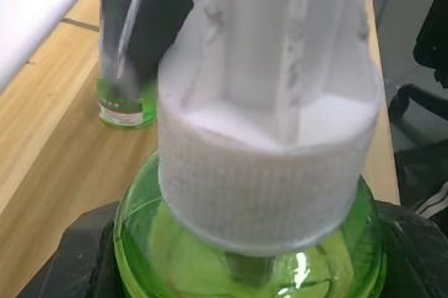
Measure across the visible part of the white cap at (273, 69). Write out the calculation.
Actual span ≈ 2.6 cm
Endpoints: (160, 69), (376, 69)
Span in pixels = 376 - 160 = 216 px
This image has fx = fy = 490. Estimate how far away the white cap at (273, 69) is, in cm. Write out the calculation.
Depth = focal length · actual span / span in pixels = 490 · 2.6 / 216 = 5.9 cm
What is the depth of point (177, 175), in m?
0.060
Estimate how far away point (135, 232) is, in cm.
7.2
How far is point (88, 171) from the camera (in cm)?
28.7
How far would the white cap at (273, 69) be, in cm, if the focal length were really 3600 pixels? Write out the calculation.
Depth = focal length · actual span / span in pixels = 3600 · 2.6 / 216 = 43.3 cm
